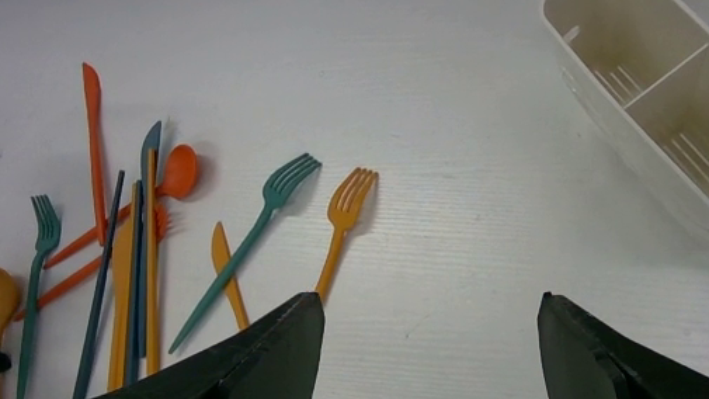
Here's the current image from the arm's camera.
If the teal utensil at (x=153, y=139) were turned to face the teal fork at (x=281, y=184), would it be facing to the right or left in the photo? right
If paper is unrolled rightward across the image from beyond both, which of the teal utensil at (x=153, y=139) or the teal fork at (x=281, y=184) vanishes under it second? the teal fork
With sorted(objs, key=lambda o: -o.x), would the orange spoon at (x=181, y=173) appear after or before a detection at the image's centre column? after
